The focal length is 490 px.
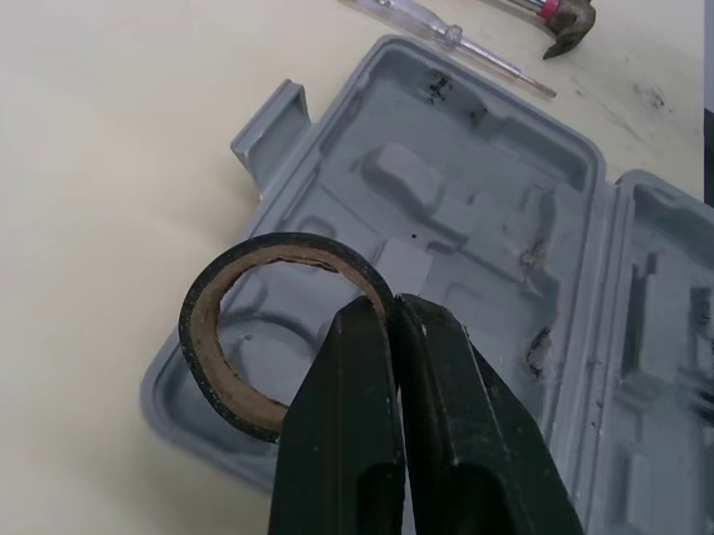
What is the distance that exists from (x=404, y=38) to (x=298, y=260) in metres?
0.169

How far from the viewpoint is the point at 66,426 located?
0.129 meters

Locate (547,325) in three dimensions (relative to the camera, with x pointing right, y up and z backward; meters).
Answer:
(0.072, -0.022, -0.187)

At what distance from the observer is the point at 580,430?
16.3 cm

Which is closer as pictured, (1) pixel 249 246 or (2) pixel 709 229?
(1) pixel 249 246

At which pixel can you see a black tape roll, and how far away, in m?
(211, 339), 0.092 m

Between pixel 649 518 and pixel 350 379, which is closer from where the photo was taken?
pixel 350 379

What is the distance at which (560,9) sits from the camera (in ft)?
0.976

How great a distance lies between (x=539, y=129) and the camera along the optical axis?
23.1cm

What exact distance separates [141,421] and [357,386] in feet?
0.309

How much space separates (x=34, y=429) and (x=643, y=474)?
0.192 metres

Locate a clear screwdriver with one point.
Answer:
(443, 31)

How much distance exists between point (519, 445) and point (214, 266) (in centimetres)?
5.9

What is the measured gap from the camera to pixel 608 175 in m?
0.255

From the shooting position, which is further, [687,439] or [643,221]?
[643,221]

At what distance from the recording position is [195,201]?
0.564 feet

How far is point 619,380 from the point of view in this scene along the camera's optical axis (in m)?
0.183

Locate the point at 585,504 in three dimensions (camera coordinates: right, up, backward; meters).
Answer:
(0.070, -0.072, -0.150)

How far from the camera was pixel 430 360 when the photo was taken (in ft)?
0.234
